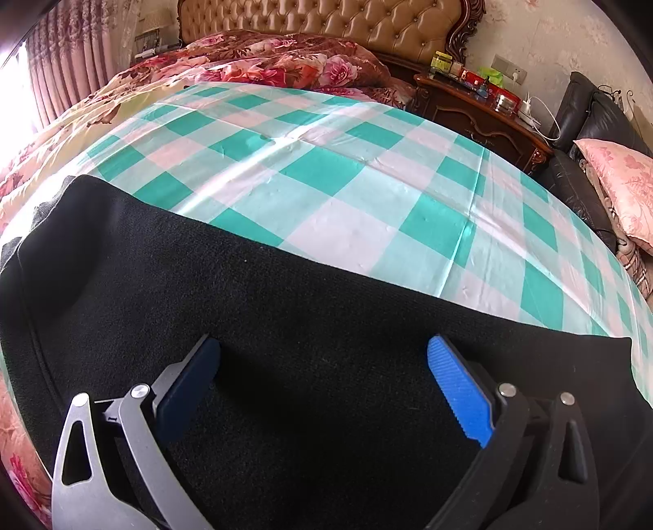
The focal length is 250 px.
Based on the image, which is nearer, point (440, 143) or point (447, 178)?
point (447, 178)

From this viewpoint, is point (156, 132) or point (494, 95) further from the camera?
point (494, 95)

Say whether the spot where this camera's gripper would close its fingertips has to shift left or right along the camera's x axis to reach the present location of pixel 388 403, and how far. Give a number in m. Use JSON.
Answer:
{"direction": "right", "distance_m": 0.027}

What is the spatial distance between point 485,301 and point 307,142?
22.1cm

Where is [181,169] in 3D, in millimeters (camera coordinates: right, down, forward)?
(-144, -99, 208)

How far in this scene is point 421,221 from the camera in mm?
183

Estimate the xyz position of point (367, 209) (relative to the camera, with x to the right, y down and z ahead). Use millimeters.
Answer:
(32, -45, 185)

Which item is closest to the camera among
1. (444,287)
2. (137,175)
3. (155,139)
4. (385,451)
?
(385,451)

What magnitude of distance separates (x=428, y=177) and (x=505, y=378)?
0.192 metres

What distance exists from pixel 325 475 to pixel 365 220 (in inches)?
6.26

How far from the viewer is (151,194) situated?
0.612 feet

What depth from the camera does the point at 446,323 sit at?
12.0cm

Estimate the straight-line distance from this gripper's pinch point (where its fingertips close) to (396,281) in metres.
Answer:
0.055

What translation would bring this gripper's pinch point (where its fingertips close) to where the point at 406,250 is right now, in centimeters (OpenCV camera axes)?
(5.3, -4.9, 3.6)

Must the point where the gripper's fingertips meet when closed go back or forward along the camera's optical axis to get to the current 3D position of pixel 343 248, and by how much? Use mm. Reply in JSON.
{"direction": "forward", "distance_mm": 33}

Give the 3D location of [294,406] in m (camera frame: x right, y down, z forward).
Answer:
(-0.013, 0.059, 0.097)

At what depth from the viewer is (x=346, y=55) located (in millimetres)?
701

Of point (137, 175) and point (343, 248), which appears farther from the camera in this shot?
point (137, 175)

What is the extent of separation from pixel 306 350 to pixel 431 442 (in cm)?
7.4

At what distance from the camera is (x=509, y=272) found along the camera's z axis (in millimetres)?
163

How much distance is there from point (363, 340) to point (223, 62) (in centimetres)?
99.4

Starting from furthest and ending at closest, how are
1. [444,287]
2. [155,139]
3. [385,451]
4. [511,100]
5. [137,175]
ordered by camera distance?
[511,100], [155,139], [137,175], [444,287], [385,451]

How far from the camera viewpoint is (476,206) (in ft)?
0.679

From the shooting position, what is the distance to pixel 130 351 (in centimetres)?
9.9

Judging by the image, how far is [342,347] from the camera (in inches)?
4.42

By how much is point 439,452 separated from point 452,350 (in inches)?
1.99

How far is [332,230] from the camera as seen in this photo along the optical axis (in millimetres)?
170
